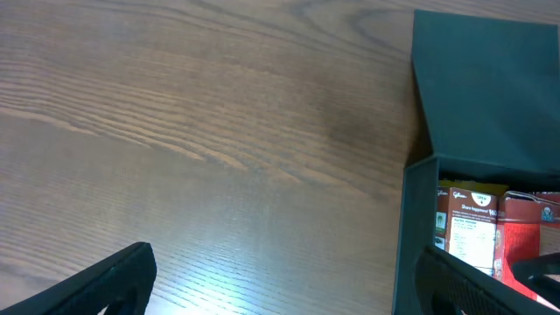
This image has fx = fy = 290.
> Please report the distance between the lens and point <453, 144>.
About 0.300 metres
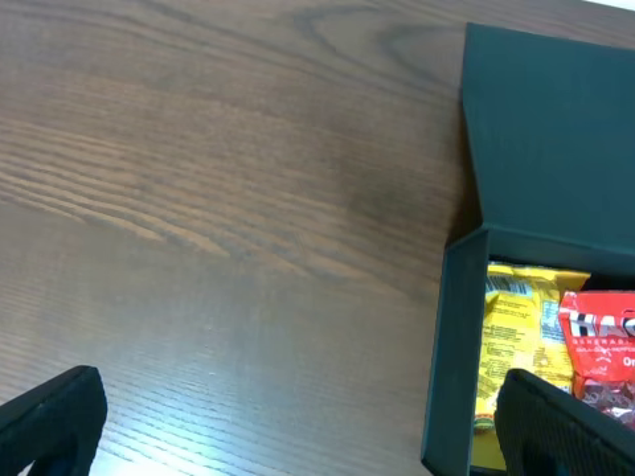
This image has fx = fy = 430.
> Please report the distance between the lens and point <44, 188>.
About 0.383 metres
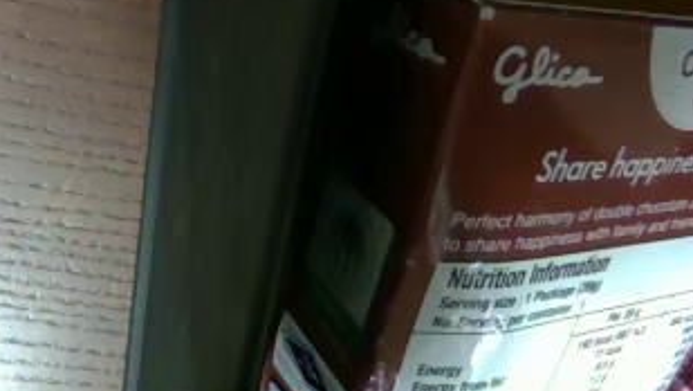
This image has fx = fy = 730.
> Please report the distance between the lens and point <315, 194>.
About 0.094 metres
